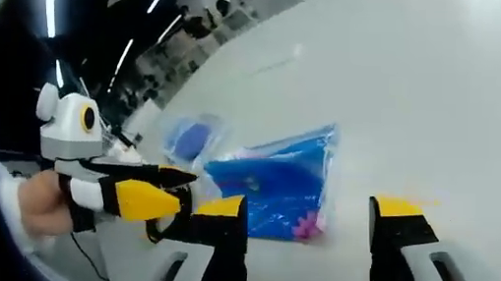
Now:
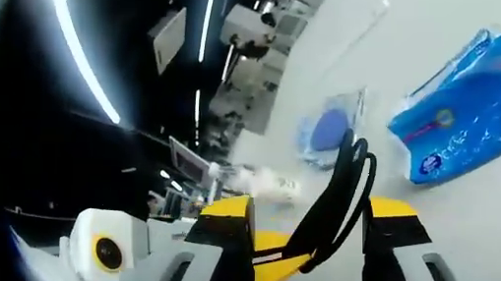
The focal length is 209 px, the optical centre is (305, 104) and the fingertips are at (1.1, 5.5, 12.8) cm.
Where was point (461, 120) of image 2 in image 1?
[264, 193]
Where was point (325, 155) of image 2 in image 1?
[180, 162]
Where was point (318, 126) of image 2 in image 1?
[186, 132]
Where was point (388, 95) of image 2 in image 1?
[239, 137]
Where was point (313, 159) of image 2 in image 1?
[172, 160]
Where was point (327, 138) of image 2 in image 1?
[185, 147]
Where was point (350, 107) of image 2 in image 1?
[213, 130]
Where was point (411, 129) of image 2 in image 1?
[225, 178]
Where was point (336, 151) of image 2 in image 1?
[186, 162]
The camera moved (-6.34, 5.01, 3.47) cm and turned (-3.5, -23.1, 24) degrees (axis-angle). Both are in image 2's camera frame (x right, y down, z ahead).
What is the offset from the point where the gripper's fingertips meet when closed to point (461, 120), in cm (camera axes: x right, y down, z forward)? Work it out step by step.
Same point in image 1: (264, 193)
Lens distortion: too large to triangulate
Depth ≈ 13.9 cm
Right of the camera ≈ 13.1 cm
Down from the camera ≈ 1.4 cm
From the fingertips = (right, down, depth) - fingertips = (13.1, 1.4, 13.9) - (1.1, 5.5, 12.8) = (12.0, -4.1, 1.1) cm
If I closed now, would that point be between the fingertips? no
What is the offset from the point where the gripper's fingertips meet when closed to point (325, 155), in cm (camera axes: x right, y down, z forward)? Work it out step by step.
Same point in image 1: (180, 162)
Lens distortion: too large to triangulate
Depth ≈ 34.0 cm
Right of the camera ≈ 3.4 cm
Down from the camera ≈ 8.6 cm
From the fingertips = (right, down, depth) - fingertips = (3.4, 8.6, 34.0) - (1.1, 5.5, 12.8) = (2.3, 3.1, 21.2) cm
If I closed now, would that point be between the fingertips? no
